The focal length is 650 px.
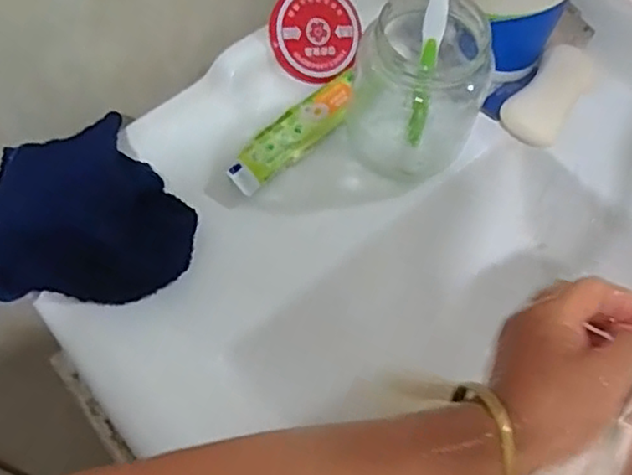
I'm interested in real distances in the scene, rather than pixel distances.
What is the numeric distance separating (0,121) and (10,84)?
0.03 m

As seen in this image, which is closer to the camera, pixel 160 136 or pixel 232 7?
pixel 160 136

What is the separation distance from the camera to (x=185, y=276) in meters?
0.42

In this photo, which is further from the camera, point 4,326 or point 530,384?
point 4,326

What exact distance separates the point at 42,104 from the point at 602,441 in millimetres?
402

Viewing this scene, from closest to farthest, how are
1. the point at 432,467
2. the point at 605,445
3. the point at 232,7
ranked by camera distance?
the point at 432,467, the point at 605,445, the point at 232,7

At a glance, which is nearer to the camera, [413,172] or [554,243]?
[413,172]

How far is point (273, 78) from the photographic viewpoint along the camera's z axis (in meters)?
0.48

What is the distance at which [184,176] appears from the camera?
0.45m

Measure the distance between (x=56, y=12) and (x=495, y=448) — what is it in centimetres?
36.0

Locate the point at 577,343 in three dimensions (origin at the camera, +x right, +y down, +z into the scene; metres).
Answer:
(0.131, 0.053, 0.331)

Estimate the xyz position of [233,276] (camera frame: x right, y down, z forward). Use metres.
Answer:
(-0.055, 0.025, 0.430)

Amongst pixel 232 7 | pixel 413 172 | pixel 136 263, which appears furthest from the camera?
pixel 232 7

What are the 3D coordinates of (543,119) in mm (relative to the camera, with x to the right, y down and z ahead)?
(164, -85, 476)

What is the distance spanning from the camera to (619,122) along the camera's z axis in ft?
1.63

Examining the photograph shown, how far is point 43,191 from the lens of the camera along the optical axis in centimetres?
37.3

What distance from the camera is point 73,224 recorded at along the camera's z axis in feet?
1.24

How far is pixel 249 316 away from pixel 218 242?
0.06 meters

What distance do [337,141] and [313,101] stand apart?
0.03 m

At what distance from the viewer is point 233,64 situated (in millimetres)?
477

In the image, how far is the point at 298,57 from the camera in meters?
0.48

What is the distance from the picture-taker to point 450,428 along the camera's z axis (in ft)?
0.99

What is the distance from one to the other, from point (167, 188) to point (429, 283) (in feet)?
0.68
